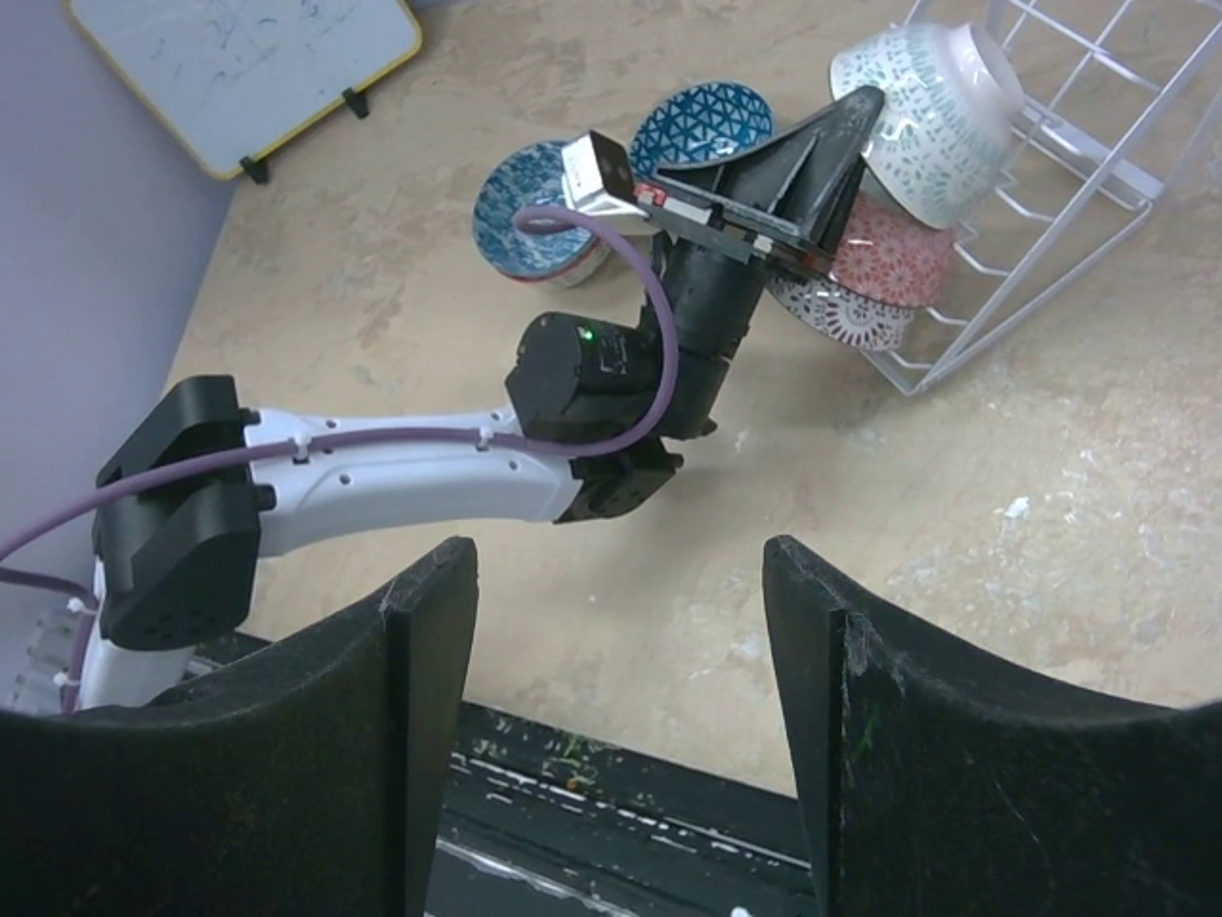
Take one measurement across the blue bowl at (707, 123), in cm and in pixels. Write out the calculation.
True size ≈ 10.9 cm
Edges: (633, 142), (769, 104)
Apparent size = √((769 − 633)² + (142 − 104)²) = 141 px
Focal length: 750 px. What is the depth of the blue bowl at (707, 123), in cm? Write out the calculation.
Distance = focal length × true size / apparent size = 750 × 10.9 / 141 = 58.0 cm
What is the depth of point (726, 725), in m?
0.501
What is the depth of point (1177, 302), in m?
0.464
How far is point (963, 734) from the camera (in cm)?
6.4
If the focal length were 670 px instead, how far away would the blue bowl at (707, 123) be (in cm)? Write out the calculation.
Distance = focal length × true size / apparent size = 670 × 10.9 / 141 = 51.8 cm
